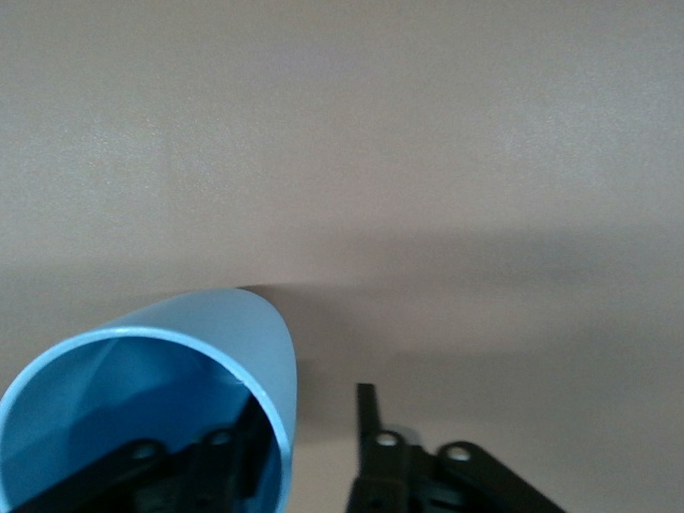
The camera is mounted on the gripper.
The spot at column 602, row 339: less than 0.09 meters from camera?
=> no
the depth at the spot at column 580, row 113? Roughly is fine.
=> 0.20 meters
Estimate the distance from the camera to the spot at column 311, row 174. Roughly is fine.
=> 0.20 meters
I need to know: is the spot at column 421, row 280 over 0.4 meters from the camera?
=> no
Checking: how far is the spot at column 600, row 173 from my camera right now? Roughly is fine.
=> 0.20 meters
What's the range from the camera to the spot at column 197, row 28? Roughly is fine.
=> 0.19 meters
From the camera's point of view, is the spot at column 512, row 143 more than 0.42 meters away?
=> no
